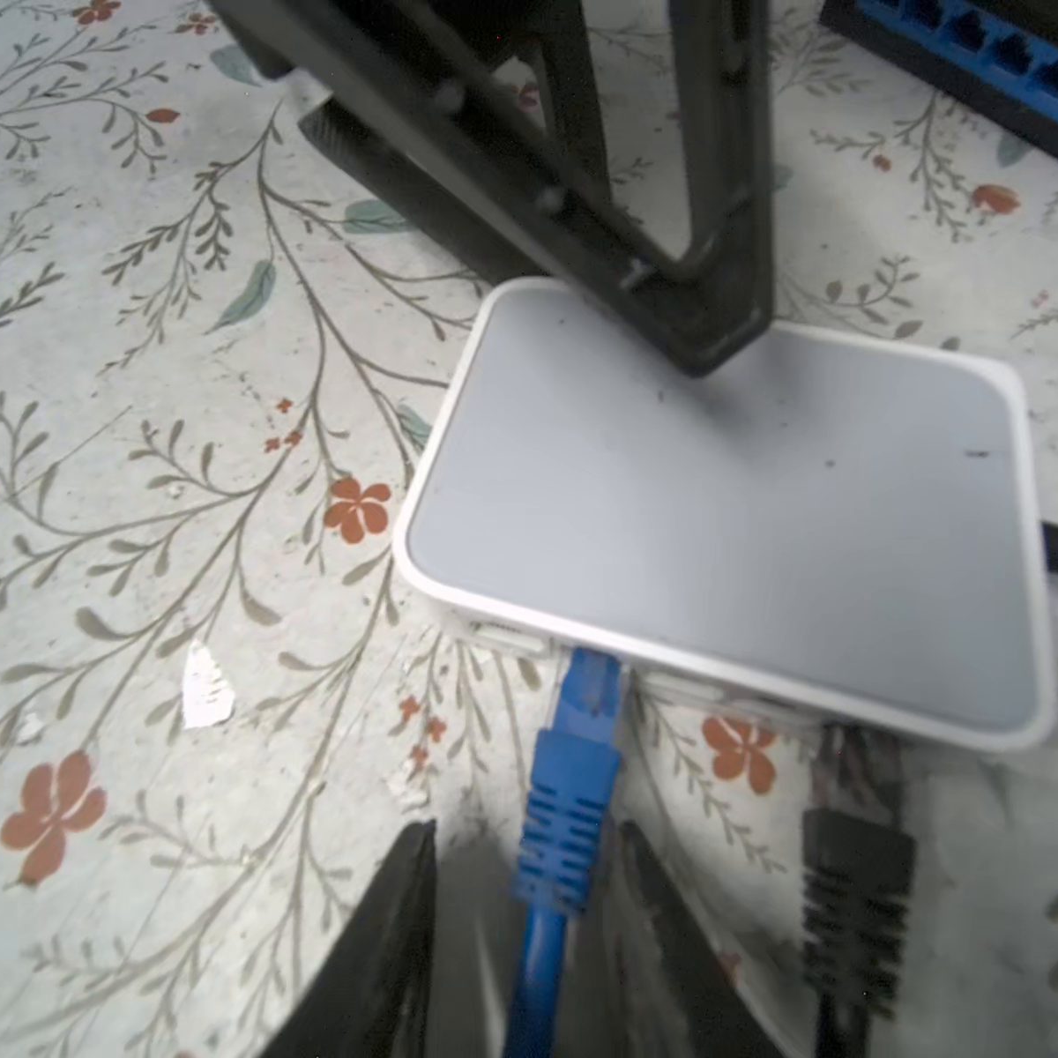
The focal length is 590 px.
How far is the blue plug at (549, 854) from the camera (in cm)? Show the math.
Actual span ~ 1.1 cm
Edges: (520, 849), (594, 863)
Apparent span = sqrt((594 - 520)**2 + (863 - 849)**2) = 75 px
Distance = focal length * actual span / apparent span = 590 * 1.1 / 75 = 8.7 cm
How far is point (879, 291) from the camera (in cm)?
15.1
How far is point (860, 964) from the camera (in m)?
0.079
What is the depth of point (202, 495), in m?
0.133
